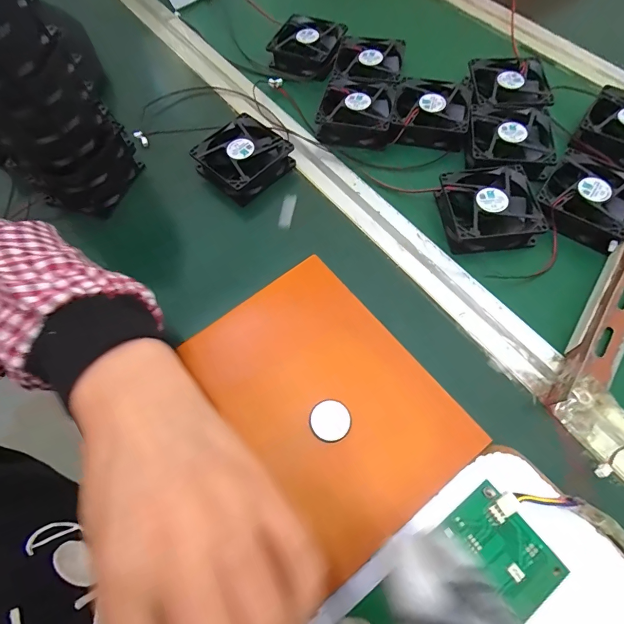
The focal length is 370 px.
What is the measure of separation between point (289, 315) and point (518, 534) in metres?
0.216

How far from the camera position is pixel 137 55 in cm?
58.6

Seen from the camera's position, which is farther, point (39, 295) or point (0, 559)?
point (39, 295)

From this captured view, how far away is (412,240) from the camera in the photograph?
14.03 inches

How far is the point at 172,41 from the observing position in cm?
56.2

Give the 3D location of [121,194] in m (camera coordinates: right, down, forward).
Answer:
(-0.201, -0.123, 0.394)

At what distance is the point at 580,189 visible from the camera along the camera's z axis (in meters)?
0.346

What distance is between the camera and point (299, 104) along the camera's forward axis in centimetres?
47.2

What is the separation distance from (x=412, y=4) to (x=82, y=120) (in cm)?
50.5

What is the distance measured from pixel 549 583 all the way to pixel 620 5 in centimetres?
108.5

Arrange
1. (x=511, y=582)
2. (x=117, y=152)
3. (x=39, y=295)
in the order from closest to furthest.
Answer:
(x=39, y=295), (x=511, y=582), (x=117, y=152)

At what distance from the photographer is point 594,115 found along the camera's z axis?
39.2 cm

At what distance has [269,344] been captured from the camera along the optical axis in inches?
11.68

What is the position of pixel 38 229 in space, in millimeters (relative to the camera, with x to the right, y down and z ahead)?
(-190, -57, 260)

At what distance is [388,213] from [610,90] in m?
0.281

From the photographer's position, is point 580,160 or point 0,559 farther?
point 580,160

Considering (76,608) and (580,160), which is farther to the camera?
(580,160)

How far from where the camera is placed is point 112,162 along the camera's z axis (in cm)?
37.4

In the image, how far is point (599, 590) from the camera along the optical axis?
0.223 metres

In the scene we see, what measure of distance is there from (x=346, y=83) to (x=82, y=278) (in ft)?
1.188

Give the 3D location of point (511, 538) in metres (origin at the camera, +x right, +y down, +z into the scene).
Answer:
(0.127, 0.144, 0.237)

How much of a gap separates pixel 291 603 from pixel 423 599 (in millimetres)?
51

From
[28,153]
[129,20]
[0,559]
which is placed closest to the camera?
[0,559]
